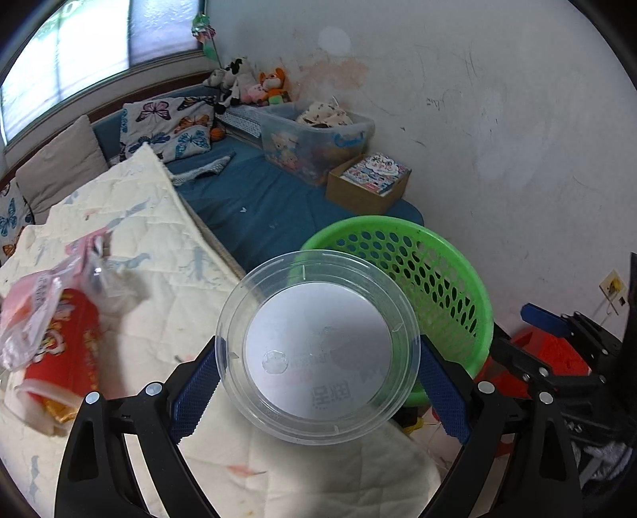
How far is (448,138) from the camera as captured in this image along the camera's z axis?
0.646m

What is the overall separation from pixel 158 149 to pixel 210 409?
4.513 feet

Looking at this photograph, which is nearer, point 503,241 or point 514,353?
point 514,353

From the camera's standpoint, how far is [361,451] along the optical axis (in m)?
0.137

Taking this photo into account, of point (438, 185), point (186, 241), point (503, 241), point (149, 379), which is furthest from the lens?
point (438, 185)

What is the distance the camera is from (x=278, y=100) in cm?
103.8

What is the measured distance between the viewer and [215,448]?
12.8cm

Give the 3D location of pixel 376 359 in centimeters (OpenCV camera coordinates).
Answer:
(2.6, 3.9, 10.2)

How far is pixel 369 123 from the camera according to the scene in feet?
2.605

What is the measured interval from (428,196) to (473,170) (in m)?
0.216

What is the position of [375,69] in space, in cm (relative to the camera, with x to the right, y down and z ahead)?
(21.9, -76.1, 67.3)

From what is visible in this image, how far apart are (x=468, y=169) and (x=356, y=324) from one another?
0.813 metres

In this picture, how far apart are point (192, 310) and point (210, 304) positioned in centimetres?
1.8

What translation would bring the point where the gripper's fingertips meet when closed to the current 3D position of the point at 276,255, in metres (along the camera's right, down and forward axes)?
(-0.112, -0.078, 0.527)

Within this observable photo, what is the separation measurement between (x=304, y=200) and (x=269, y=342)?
764 millimetres

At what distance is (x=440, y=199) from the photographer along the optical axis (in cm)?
79.3

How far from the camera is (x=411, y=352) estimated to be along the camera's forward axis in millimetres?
101

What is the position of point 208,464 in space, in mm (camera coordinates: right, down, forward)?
(-76, 135, 119)

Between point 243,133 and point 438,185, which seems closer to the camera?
point 438,185

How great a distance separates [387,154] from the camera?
864 millimetres

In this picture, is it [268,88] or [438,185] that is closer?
[438,185]

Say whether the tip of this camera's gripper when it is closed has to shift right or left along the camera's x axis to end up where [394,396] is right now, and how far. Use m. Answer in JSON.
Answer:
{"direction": "right", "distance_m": 0.035}

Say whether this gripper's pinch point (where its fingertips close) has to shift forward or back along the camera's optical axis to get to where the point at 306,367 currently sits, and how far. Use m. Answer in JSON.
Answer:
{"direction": "back", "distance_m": 0.030}

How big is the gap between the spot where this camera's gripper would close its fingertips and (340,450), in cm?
9.2

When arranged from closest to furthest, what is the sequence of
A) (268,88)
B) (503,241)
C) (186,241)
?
(186,241) < (503,241) < (268,88)

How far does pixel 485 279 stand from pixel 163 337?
0.989 metres

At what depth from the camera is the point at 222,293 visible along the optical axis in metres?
0.212
